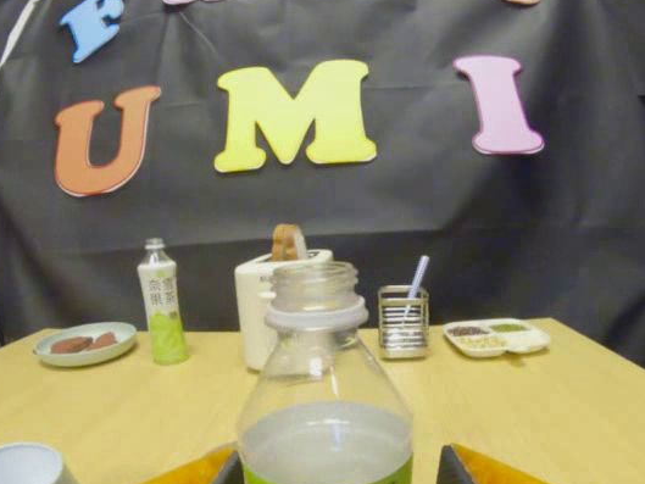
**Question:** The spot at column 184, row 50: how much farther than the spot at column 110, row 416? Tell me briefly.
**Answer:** 476 mm more distance.

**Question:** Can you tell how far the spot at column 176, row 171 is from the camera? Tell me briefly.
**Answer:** That's 814 mm.

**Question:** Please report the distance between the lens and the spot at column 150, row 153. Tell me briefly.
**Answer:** Roughly 820 mm.

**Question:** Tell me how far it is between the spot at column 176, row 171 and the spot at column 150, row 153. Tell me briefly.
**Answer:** approx 92 mm

